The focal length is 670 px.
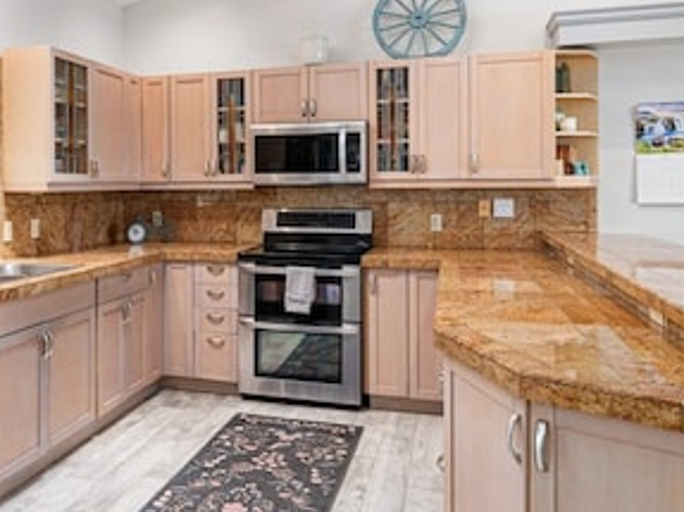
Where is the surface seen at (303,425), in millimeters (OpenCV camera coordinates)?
(-240, 929, 3868)

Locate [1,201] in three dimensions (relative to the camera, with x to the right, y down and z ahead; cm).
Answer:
(-192, -30, 351)

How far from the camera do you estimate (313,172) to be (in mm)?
4338

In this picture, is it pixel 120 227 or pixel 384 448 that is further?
pixel 120 227

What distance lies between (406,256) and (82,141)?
209 cm

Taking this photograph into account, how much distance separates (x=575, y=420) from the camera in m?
1.56

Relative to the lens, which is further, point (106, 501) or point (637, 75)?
point (637, 75)

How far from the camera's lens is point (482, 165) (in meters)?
4.28

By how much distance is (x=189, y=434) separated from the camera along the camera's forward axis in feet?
11.9

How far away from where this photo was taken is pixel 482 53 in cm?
428

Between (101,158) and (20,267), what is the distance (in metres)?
0.91

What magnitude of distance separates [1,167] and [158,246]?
4.31 feet

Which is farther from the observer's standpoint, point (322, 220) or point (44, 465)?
point (322, 220)

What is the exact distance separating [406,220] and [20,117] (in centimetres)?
258

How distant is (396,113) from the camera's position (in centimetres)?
435

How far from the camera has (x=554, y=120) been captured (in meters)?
4.23

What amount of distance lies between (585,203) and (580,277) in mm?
1658

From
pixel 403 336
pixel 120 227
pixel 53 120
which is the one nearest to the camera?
pixel 53 120

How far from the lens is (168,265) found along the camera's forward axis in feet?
14.1

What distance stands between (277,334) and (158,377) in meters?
0.85

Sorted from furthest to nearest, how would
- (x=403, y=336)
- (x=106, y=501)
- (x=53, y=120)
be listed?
(x=403, y=336)
(x=53, y=120)
(x=106, y=501)

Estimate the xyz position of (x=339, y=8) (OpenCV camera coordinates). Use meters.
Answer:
(-0.03, -1.76, 4.64)

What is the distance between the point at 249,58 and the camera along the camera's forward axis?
4.74 meters
